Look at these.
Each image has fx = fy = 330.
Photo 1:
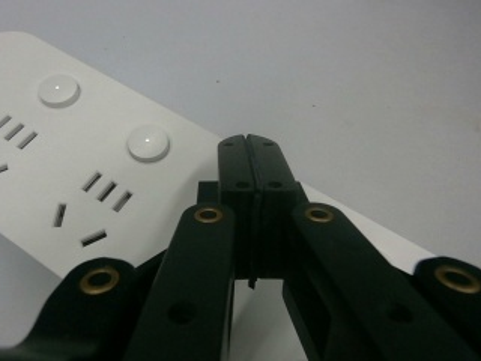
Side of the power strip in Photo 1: left.
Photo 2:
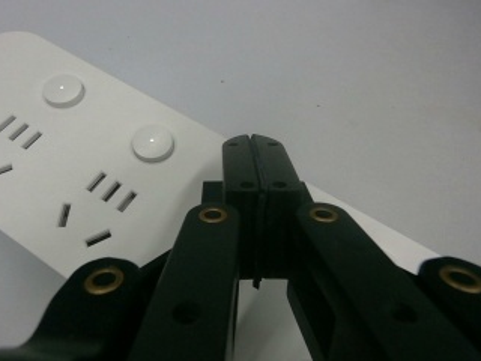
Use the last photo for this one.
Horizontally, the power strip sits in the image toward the left.
